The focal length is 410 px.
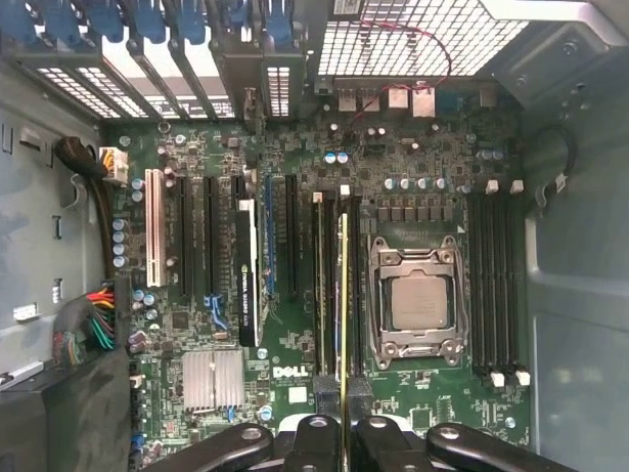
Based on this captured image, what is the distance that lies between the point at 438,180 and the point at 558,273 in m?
0.110

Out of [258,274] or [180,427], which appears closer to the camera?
[258,274]

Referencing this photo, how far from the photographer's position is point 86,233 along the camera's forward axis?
0.280 meters

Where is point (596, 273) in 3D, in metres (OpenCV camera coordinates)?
(0.179, 0.024, 0.253)

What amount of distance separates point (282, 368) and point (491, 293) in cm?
17.4

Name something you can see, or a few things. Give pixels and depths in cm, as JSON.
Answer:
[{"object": "motherboard", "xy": [193, 327], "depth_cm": 30.6}, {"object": "CPU socket", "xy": [416, 301], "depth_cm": 31.0}]

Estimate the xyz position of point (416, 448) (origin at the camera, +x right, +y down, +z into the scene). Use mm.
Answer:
(28, 58, 110)

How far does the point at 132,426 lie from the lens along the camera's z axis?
0.297 metres

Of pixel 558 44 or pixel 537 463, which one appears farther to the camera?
pixel 558 44

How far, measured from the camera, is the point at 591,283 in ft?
0.843

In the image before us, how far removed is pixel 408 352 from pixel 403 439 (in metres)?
0.211

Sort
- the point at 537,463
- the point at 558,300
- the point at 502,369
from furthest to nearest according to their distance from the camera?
1. the point at 502,369
2. the point at 558,300
3. the point at 537,463

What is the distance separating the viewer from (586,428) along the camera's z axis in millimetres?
263

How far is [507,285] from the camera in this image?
1.055ft

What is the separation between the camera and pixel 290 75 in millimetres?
231

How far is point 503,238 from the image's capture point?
32.4cm

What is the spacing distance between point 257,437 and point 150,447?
0.248m

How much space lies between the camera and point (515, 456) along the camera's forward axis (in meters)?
0.097
